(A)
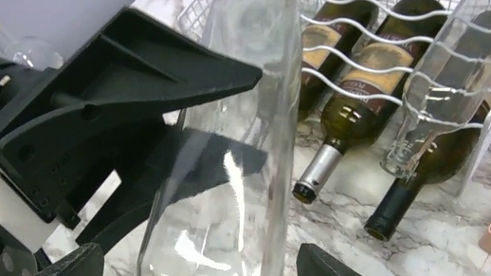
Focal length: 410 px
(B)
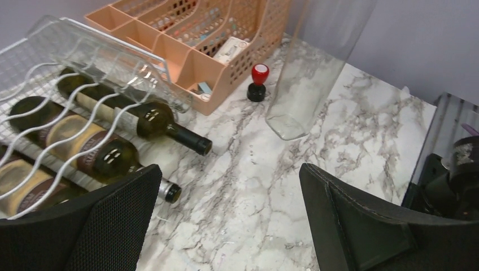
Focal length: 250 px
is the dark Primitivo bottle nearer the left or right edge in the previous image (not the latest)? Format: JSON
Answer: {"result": "right"}
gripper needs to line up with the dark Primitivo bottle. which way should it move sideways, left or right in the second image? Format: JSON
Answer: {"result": "left"}
